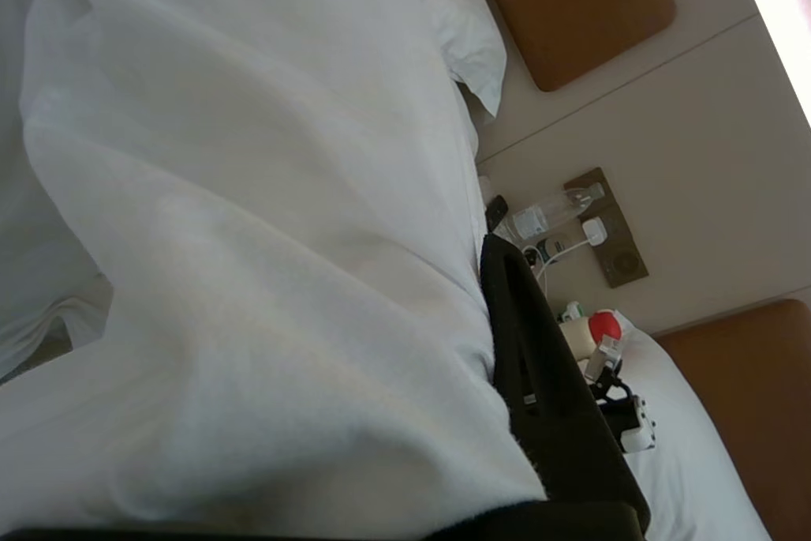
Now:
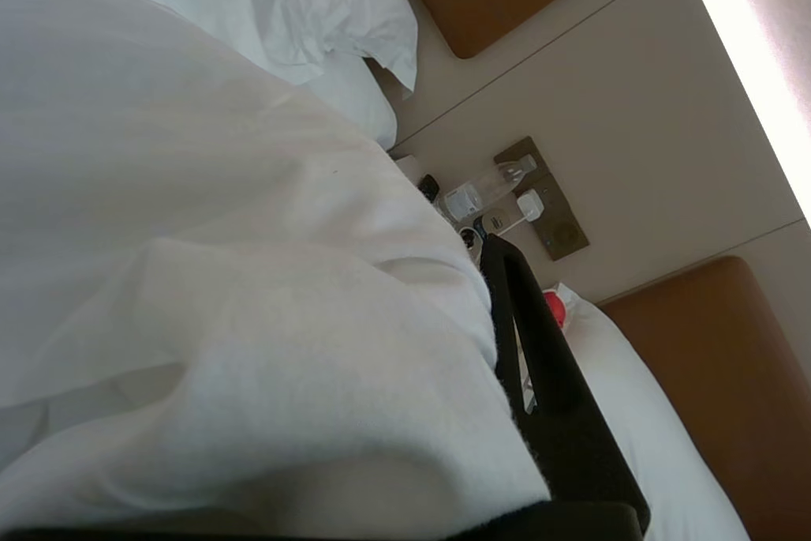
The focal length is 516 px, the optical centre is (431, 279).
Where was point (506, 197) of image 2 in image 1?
[571, 221]
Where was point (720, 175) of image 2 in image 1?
[785, 218]
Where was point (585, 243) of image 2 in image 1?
[645, 273]
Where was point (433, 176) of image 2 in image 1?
[503, 197]
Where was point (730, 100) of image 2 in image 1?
[799, 148]
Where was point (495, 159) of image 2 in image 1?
[565, 186]
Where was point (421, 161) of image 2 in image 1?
[494, 182]
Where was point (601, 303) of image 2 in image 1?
[657, 334]
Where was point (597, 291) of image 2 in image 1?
[653, 322]
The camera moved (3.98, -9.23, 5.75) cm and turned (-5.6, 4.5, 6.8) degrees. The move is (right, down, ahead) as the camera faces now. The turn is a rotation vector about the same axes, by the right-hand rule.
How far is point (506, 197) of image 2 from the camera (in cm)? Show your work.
Match in image 1: (571, 221)
Lens distortion: small
Corrected for the turn = (571, 221) rotated by (5.6, -4.5, -6.8) degrees = (520, 157)
Shift in y = 157 - 197 = -40 px
Pixels from centre = 157 - 279 = -122 px
Depth = (focal length * move down - pixels from centre * move ahead) / shift = (516 * (-9.23) - (-122) * 5.75) / (-40) = (-4762.68 - (-701.5)) / (-40) = -4061.18 / (-40) = 101.5 cm
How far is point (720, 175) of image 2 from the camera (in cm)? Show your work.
Match in image 1: (785, 218)
Lens distortion: small
Corrected for the turn = (785, 218) rotated by (5.6, -4.5, -6.8) degrees = (722, 132)
Shift in y = 132 - 175 = -43 px
Pixels from centre = 132 - 279 = -147 px
Depth = (focal length * move down - pixels from centre * move ahead) / shift = (516 * (-9.23) - (-147) * 5.75) / (-43) = (-4762.68 - (-845.25)) / (-43) = -3917.43 / (-43) = 91.1 cm
